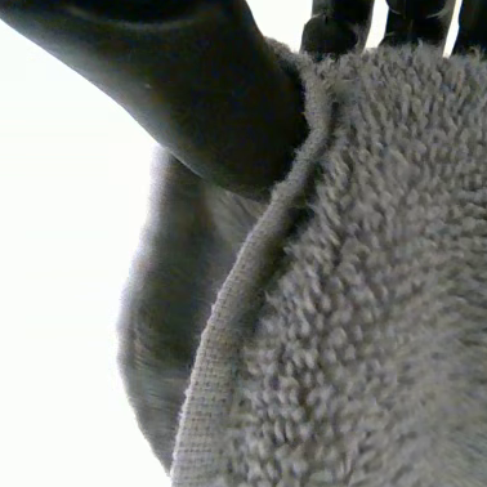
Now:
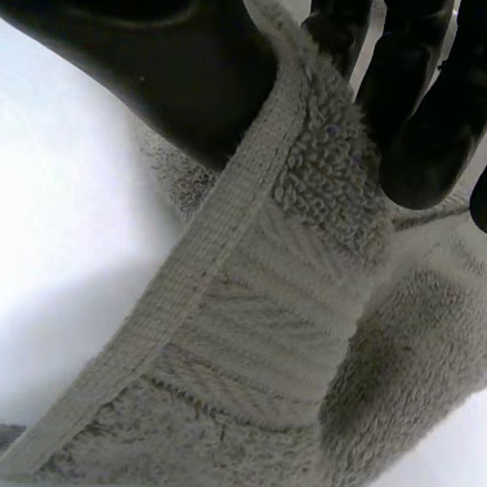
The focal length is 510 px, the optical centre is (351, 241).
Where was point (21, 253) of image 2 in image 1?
out of view
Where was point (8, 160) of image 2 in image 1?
out of view
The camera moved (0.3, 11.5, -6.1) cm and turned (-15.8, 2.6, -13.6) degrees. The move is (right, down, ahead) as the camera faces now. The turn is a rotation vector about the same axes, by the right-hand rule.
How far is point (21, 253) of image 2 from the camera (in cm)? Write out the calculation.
Match in image 1: out of view, so can't triangulate
Depth ≈ 23.3 cm
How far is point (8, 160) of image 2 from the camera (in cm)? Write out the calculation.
Match in image 1: out of view, so can't triangulate
Depth ≈ 25.3 cm
